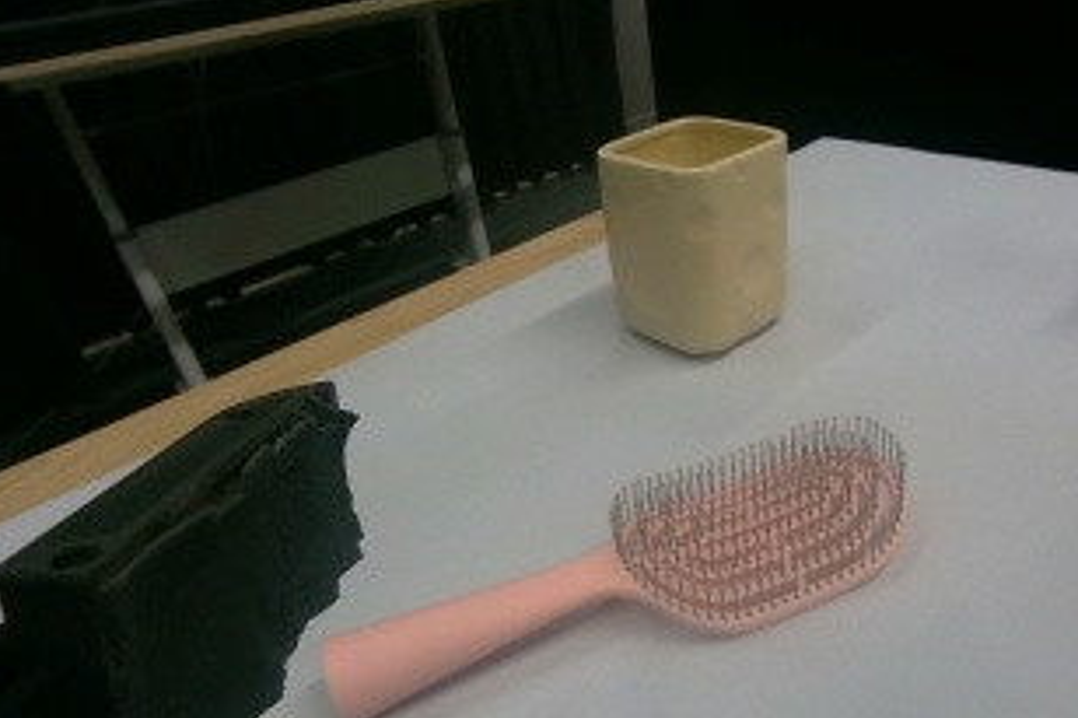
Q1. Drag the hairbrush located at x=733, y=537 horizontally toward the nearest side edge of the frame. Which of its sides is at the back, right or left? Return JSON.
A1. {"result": "left"}

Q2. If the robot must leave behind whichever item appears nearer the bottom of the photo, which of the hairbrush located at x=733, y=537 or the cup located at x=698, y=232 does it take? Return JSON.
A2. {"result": "the cup"}

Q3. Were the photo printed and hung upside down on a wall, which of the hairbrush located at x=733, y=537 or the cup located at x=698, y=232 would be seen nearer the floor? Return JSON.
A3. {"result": "the cup"}

